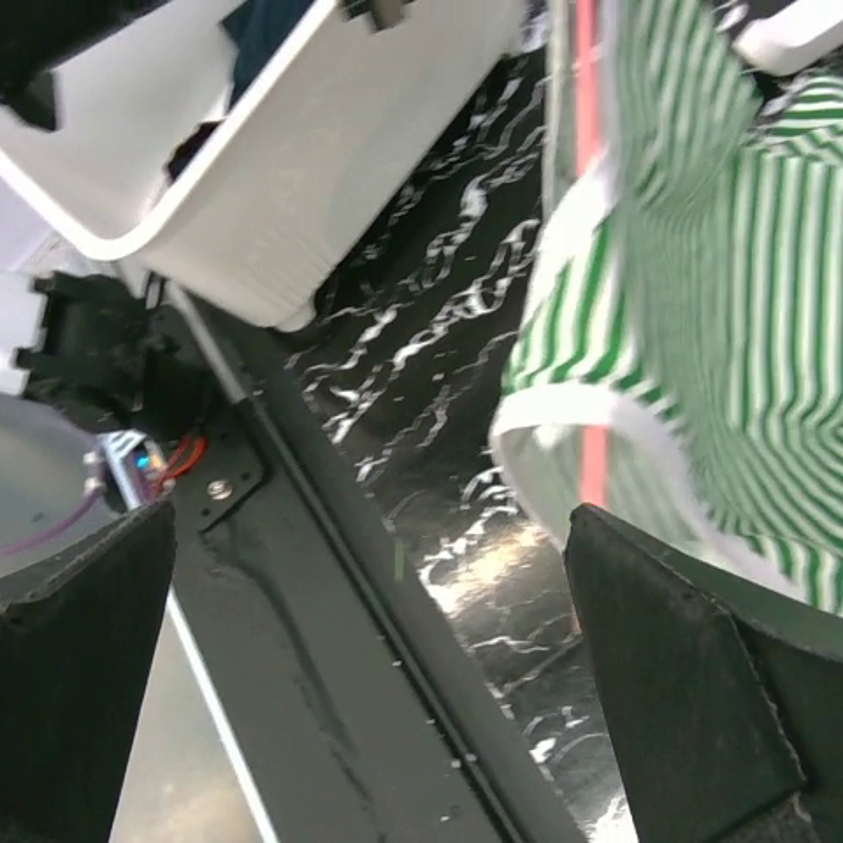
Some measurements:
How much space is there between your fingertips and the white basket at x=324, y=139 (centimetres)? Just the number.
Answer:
31.9
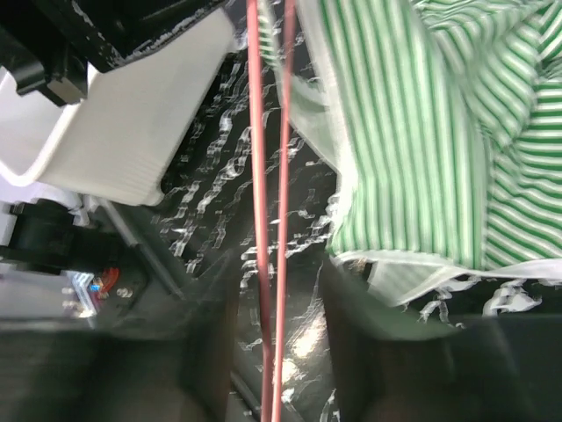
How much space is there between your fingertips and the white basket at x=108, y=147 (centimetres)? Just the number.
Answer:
33.8
